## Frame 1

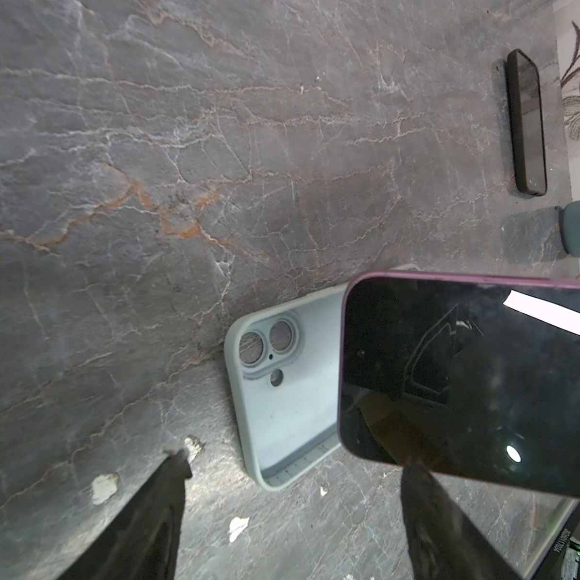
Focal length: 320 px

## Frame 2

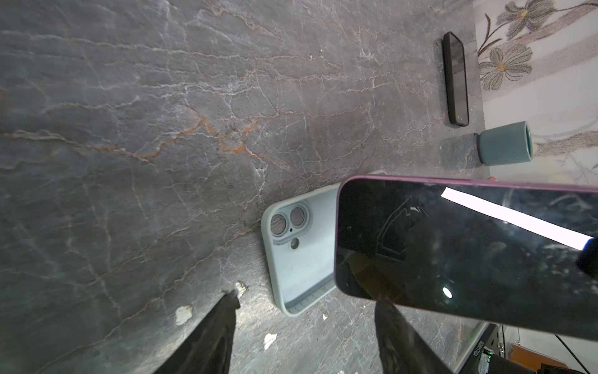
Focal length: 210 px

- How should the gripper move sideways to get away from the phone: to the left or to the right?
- Left.
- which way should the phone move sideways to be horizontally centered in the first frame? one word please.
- Left.
